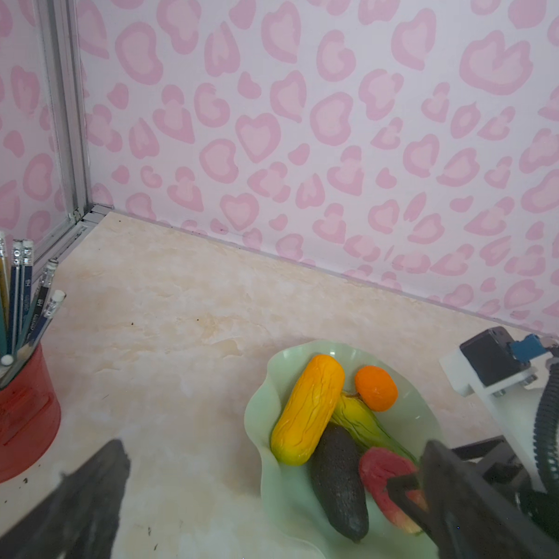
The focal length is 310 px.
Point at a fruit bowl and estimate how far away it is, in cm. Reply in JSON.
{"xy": [383, 538], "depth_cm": 29.6}
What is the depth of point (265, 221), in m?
0.604
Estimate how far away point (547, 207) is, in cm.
54.9
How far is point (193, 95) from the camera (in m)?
0.489
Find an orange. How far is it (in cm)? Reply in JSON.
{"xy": [377, 389], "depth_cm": 35.7}
